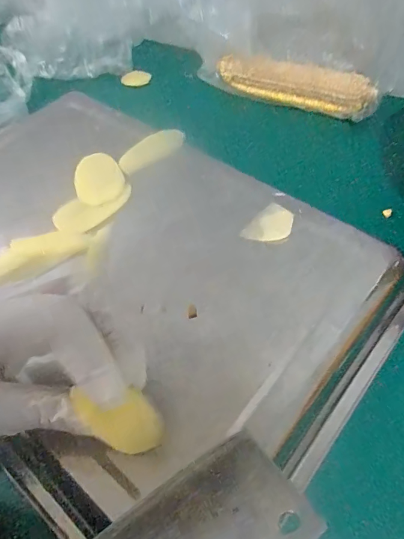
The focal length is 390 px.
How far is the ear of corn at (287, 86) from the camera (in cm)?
50.7
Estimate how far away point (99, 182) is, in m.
0.383
